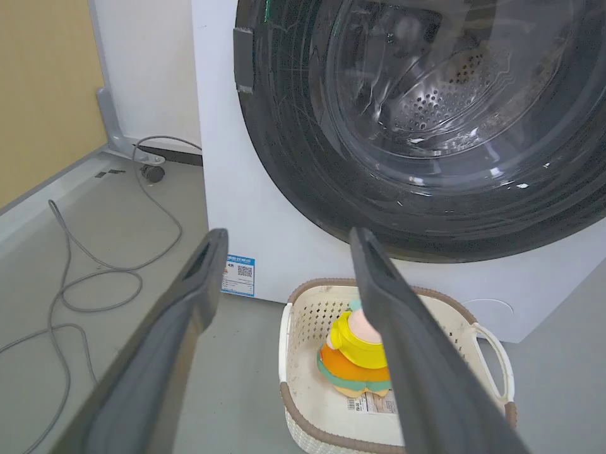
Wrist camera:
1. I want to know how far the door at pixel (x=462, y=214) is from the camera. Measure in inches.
16.4 inches
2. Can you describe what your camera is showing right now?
My two gripper fingers are above a white basket holding a colourful toy-like object, in front of a white front-loading washing machine, with a grey cable on the floor to the left.
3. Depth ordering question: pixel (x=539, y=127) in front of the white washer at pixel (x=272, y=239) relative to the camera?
Yes
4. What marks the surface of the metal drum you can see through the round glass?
Small round holes
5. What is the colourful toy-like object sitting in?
A white basket
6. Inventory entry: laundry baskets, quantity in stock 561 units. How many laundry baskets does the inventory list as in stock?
561 units
